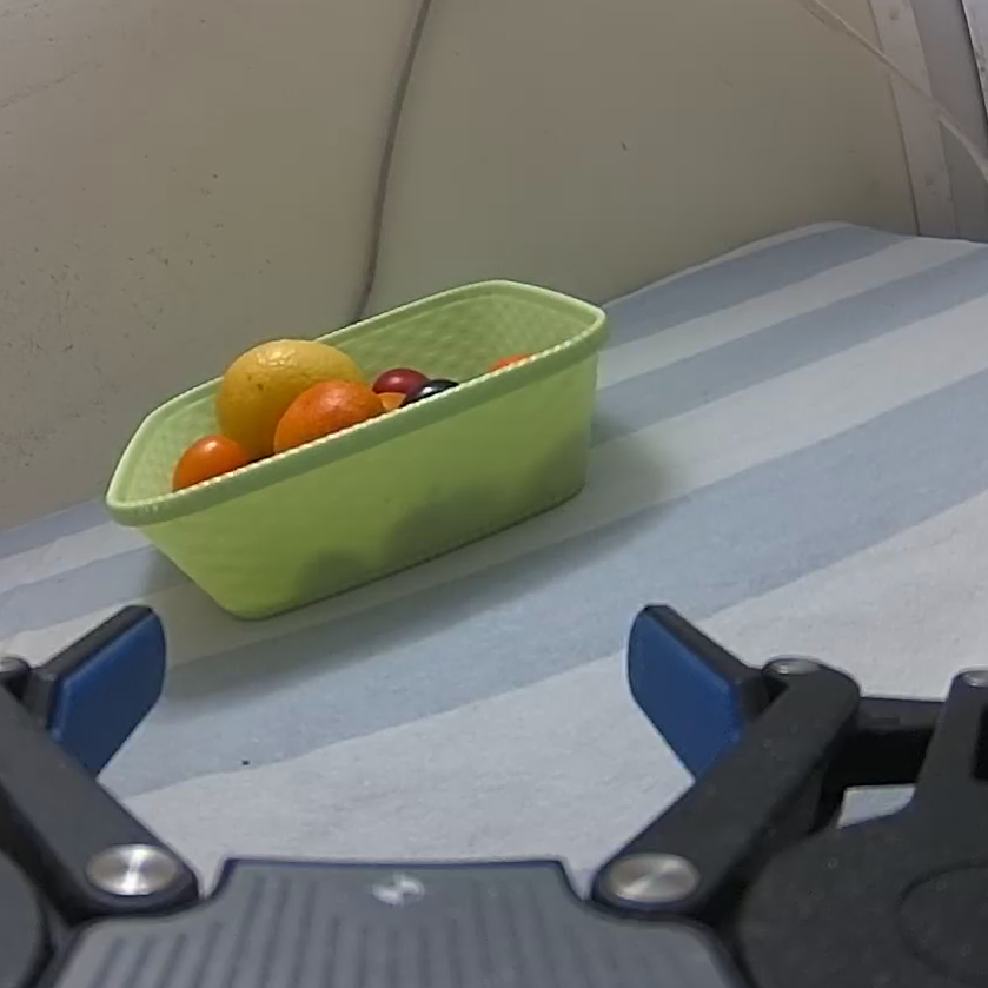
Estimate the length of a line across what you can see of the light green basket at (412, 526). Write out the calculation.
True span ≈ 14.9 cm
Opposite edges: (144, 538), (600, 361)
Span in pixels = √((600 - 144)² + (538 - 361)²) = 489 px
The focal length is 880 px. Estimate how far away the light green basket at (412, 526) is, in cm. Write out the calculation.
Distance from the camera = focal length · true span / span in pixels = 880 · 14.9 / 489 = 26.8 cm
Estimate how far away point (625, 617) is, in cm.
21.4
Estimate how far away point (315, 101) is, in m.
0.470
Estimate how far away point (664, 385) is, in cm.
34.8
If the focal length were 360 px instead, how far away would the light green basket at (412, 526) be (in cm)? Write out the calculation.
Distance from the camera = focal length · true span / span in pixels = 360 · 14.9 / 489 = 11.0 cm
